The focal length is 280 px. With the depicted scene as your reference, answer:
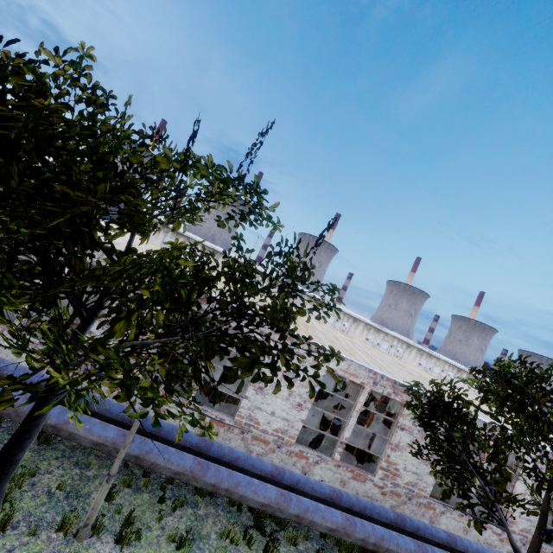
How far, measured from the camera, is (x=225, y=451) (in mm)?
8141

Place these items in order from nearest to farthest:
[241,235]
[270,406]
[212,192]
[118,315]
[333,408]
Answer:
[118,315]
[241,235]
[212,192]
[270,406]
[333,408]

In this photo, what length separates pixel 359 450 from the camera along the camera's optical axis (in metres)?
14.3

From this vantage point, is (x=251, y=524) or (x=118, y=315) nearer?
(x=118, y=315)

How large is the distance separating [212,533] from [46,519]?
143 inches

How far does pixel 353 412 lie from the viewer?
11023mm

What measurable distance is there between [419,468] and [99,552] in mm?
11400

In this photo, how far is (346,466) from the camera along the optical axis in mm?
11008

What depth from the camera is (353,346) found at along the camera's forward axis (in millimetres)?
14219

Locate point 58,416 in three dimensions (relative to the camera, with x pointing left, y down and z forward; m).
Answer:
(5.17, 3.31, 6.55)

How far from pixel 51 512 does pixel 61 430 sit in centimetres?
153

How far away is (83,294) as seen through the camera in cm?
332

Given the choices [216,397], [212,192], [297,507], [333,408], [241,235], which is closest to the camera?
[216,397]

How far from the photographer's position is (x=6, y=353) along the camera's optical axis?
9297 millimetres

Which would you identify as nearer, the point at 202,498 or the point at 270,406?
the point at 202,498

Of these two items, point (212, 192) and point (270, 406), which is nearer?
point (212, 192)

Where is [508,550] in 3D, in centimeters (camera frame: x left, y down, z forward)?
(-1005, 1188, 1198)

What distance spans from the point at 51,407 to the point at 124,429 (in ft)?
17.2

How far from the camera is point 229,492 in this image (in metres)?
7.01

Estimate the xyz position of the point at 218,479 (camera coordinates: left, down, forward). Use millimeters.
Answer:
(1482, 5150, 7027)

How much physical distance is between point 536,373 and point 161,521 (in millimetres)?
10189

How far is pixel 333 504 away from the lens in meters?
8.46

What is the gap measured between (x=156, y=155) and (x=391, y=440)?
505 inches
